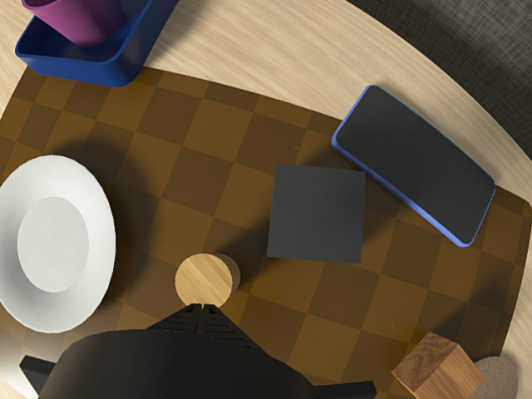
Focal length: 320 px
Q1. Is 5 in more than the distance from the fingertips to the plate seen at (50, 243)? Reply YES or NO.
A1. NO.

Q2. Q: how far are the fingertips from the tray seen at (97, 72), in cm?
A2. 21.4 cm.

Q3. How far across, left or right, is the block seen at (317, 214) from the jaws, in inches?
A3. Right by 2.2 in.

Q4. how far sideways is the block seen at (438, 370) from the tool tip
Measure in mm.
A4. Right by 144 mm.

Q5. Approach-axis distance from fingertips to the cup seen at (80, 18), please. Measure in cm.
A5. 15.8 cm.

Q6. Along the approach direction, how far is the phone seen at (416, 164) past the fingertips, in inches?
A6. 4.6 in.

